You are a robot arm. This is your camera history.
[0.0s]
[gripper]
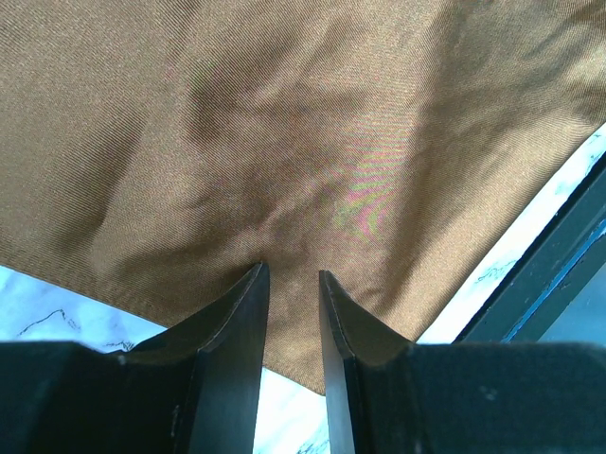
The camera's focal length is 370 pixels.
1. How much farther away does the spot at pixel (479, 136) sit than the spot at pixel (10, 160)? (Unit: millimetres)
about 82 millimeters
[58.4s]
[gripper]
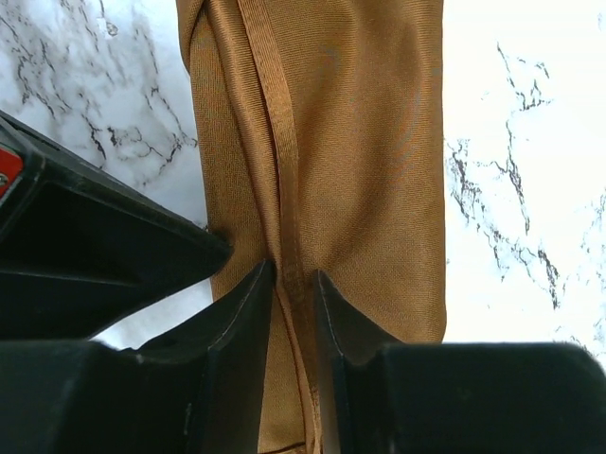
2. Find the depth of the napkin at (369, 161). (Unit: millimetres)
about 145 millimeters
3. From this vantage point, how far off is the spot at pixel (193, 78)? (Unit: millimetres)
about 133 millimeters
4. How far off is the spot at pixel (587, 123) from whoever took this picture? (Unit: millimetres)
about 144 millimeters
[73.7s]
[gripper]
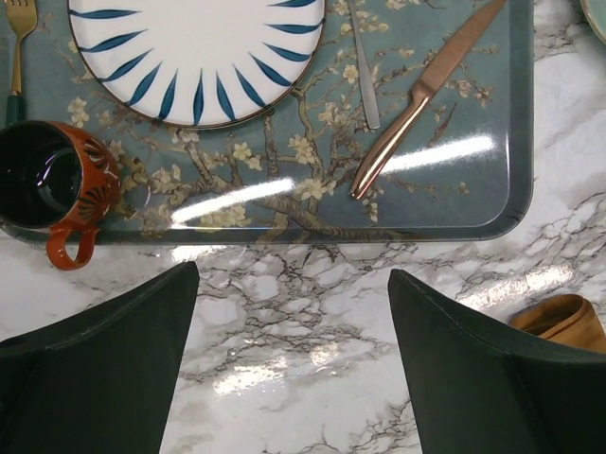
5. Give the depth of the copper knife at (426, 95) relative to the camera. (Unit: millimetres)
about 312 millimeters
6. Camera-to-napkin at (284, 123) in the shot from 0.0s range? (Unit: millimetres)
about 128 millimeters
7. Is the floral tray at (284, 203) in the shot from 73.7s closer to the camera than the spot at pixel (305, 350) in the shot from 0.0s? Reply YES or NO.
NO
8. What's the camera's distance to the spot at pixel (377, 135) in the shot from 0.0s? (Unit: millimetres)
about 146 millimeters
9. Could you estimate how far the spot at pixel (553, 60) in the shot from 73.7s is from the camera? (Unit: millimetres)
about 327 millimeters
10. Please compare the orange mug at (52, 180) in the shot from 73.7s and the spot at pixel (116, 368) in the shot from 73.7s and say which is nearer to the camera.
the spot at pixel (116, 368) in the shot from 73.7s
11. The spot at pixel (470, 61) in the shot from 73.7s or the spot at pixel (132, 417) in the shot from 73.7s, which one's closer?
the spot at pixel (132, 417) in the shot from 73.7s
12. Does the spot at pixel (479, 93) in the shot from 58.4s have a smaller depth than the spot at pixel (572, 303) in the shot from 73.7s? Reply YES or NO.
YES
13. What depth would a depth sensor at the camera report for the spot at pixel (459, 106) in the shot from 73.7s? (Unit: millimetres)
about 318 millimeters
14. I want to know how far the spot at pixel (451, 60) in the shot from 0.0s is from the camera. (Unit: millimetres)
about 145 millimeters
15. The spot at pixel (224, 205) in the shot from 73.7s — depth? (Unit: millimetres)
about 313 millimeters
